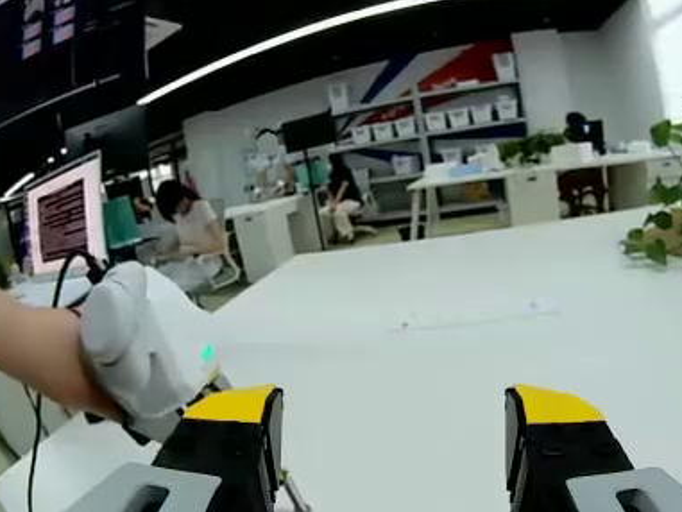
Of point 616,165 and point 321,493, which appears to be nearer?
point 321,493

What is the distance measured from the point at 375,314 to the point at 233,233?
3.604 m

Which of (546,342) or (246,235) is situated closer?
(546,342)

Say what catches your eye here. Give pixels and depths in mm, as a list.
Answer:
- thin leaning metal rod (292, 491): 278 mm

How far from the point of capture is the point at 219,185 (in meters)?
6.149

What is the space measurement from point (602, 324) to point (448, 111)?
17.623 ft

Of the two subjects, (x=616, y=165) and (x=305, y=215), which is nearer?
(x=616, y=165)

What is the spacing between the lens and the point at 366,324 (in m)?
0.677

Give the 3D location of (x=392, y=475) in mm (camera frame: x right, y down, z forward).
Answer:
(44, 213, 320)

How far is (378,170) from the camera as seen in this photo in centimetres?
575.6

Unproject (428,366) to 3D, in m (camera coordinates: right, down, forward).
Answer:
(0.117, 0.153, 0.497)

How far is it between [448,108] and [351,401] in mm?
5517

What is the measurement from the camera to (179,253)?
263.9cm

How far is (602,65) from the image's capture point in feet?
13.426

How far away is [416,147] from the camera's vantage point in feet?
17.981

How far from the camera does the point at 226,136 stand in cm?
603.7

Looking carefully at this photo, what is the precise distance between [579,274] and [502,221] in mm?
3640

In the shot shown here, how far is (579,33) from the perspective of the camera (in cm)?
410.2
